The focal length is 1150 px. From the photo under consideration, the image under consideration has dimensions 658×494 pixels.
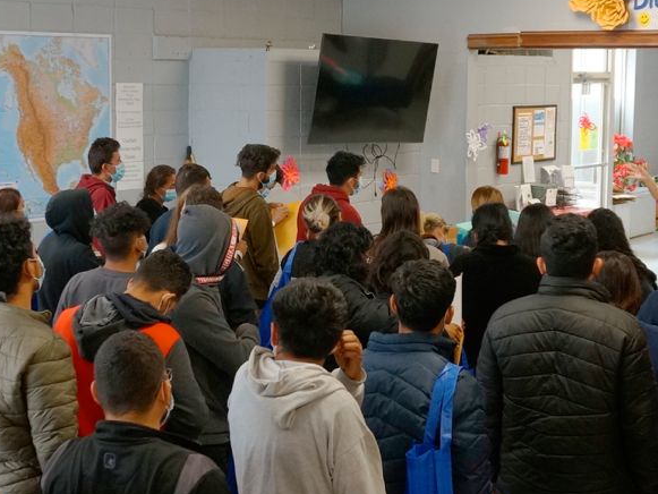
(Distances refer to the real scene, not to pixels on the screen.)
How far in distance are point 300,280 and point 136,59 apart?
577 cm

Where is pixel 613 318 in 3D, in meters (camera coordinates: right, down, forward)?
(0.78, 0.20, 3.14)

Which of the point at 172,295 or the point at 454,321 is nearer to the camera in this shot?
the point at 172,295

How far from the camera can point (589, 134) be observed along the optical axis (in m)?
12.9

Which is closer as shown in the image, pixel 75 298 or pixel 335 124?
pixel 75 298

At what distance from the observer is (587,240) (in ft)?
10.5

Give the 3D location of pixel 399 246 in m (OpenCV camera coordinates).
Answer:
(0.24, 0.00, 3.86)

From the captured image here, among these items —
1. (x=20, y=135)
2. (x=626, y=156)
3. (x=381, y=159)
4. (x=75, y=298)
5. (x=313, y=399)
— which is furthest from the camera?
(x=626, y=156)

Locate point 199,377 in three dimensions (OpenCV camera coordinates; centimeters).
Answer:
(-41, 42, 366)

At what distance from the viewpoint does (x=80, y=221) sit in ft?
16.2

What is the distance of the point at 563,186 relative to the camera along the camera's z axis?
1065 centimetres

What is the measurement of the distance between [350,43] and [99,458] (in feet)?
22.6

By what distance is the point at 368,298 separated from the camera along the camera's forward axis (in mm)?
3892

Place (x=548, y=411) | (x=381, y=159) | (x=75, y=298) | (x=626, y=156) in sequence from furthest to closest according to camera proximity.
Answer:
(x=626, y=156) → (x=381, y=159) → (x=75, y=298) → (x=548, y=411)

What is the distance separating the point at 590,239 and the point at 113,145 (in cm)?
394

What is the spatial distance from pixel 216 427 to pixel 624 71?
1296cm

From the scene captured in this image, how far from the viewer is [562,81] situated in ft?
36.6

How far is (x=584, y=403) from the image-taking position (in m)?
3.16

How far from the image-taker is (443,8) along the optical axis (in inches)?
370

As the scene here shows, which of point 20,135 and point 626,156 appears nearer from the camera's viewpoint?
point 20,135

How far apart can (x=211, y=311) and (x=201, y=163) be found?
5293 millimetres

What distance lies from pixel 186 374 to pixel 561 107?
8526 mm

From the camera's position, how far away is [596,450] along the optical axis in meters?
3.18
